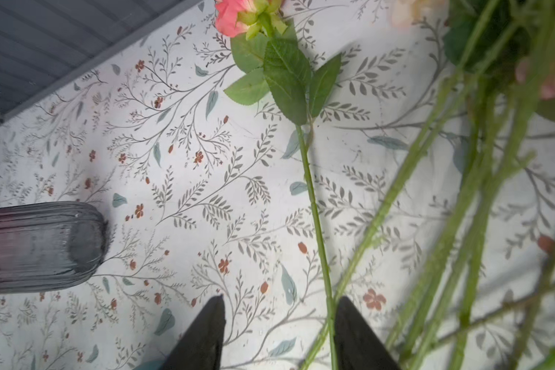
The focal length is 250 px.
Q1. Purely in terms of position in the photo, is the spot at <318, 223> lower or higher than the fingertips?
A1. The spot at <318, 223> is higher in the photo.

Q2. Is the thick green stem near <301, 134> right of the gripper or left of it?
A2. Right for the thick green stem near <301, 134>.

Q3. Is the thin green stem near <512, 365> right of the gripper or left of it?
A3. Right for the thin green stem near <512, 365>.

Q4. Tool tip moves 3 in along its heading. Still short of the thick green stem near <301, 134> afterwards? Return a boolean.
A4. true

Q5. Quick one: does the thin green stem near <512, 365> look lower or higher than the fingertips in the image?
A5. The thin green stem near <512, 365> is lower in the image.

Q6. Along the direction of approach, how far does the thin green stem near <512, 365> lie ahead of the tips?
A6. 0.8 in forward.

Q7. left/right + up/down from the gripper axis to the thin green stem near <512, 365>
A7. Move the gripper 5.3 in right and 2.8 in down.

